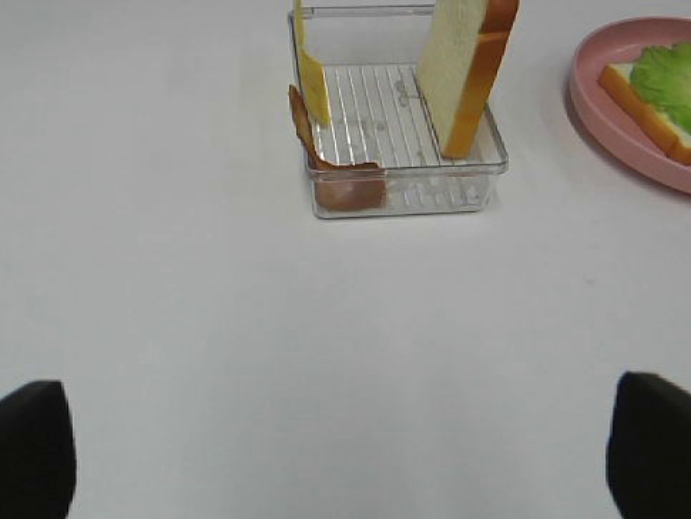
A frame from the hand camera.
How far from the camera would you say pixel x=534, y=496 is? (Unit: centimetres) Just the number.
36.9
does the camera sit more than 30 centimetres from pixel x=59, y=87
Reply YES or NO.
YES
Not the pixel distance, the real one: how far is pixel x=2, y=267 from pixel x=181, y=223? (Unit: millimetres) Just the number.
112
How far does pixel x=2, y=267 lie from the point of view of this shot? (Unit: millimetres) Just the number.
438
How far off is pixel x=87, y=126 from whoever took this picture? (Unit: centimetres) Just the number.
52.4
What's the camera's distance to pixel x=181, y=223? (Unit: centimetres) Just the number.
47.1
